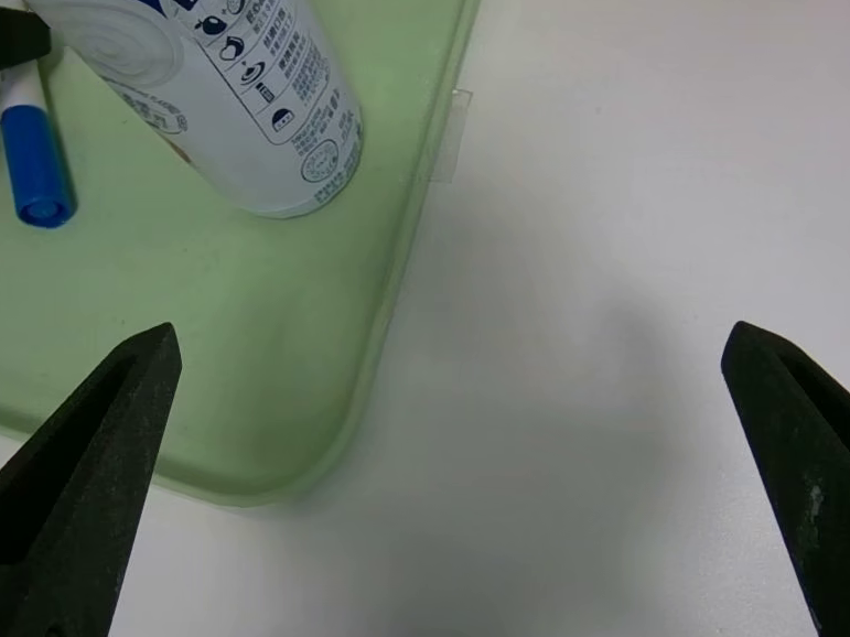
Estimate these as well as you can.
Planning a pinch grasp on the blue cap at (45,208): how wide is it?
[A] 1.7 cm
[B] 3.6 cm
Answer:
[A] 1.7 cm
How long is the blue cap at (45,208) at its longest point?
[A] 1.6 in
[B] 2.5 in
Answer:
[A] 1.6 in
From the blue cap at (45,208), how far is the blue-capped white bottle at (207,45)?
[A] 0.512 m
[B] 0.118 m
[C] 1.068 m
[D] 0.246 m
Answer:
[B] 0.118 m
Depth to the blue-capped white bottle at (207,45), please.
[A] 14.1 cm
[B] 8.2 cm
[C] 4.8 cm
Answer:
[A] 14.1 cm
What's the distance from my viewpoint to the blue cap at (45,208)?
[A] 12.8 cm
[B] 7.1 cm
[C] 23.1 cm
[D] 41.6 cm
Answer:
[C] 23.1 cm
